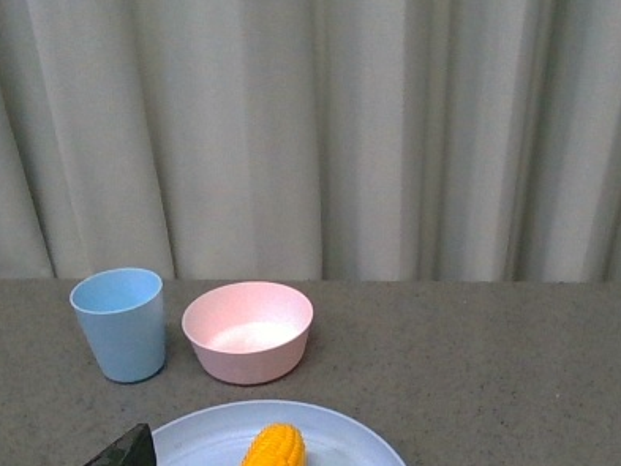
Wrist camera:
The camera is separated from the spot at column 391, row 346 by 23.5 inches.
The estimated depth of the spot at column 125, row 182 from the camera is 26.6 inches.
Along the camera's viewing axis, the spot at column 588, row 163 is 25.7 inches out.
